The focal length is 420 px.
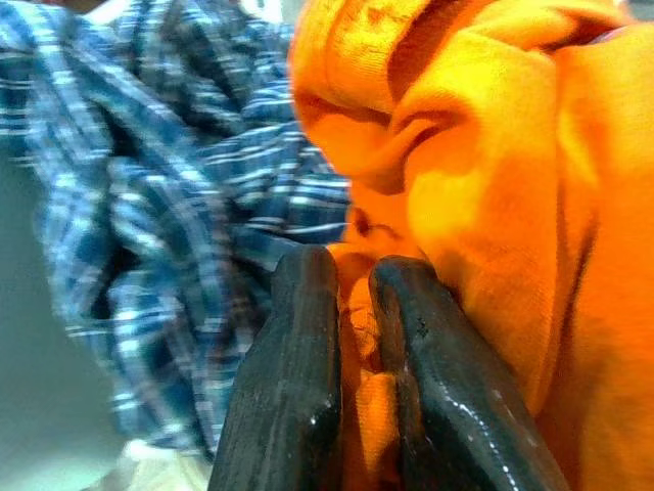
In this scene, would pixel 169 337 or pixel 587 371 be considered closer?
pixel 587 371

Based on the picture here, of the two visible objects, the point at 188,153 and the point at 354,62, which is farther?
the point at 188,153

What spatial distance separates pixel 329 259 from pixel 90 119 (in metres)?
0.134

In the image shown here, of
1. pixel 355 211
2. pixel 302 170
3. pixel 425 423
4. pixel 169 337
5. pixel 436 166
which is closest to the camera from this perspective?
pixel 425 423

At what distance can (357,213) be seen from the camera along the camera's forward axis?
0.117m

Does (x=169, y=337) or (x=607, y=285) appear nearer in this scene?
(x=607, y=285)

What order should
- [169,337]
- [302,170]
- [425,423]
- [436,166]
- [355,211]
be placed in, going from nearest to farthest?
[425,423], [436,166], [355,211], [169,337], [302,170]

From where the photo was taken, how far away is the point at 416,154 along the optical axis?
0.087 metres

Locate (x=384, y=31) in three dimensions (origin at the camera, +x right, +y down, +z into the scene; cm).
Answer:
(1.1, -4.4, 8.4)

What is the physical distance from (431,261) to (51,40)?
0.626ft

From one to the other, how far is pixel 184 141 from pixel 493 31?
0.116 m

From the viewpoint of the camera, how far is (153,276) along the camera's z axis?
14.4 centimetres

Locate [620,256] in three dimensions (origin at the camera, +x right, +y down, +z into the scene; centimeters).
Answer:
(4.8, 0.1, 6.8)

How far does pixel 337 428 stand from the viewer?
0.057 meters

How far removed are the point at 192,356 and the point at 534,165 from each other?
4.77 inches

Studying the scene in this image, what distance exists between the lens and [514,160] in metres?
0.070

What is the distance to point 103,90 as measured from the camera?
0.167m

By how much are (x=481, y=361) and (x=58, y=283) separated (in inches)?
6.06

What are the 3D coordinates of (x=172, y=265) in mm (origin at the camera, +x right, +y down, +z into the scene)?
(-54, 6, 142)

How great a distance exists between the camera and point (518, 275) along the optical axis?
0.071m

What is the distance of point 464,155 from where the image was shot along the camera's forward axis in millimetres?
75

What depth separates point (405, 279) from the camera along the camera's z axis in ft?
0.264
